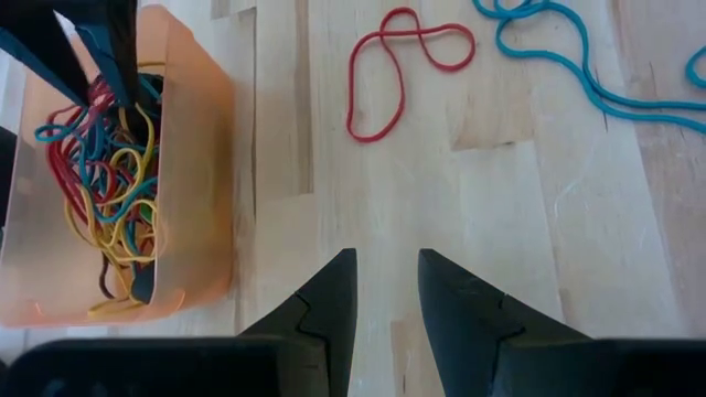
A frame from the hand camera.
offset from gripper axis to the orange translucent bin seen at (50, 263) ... Left 21.8 cm, down 6.6 cm
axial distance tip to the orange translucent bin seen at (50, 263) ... 11.4 cm
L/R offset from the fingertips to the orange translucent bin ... Left 21.8 cm
